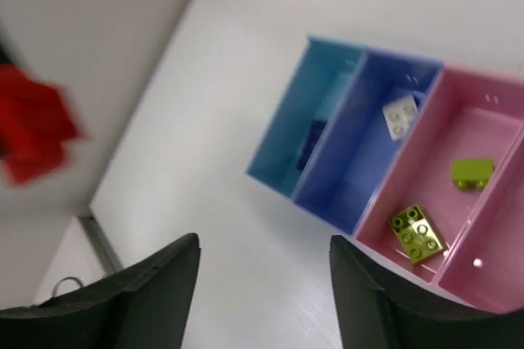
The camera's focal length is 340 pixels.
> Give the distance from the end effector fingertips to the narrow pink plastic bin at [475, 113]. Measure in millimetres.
279 mm
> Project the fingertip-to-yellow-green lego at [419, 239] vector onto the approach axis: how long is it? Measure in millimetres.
93 mm
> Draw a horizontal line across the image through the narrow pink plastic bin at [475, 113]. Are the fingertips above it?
no
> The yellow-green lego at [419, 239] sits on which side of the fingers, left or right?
right
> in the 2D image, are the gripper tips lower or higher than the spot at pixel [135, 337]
higher
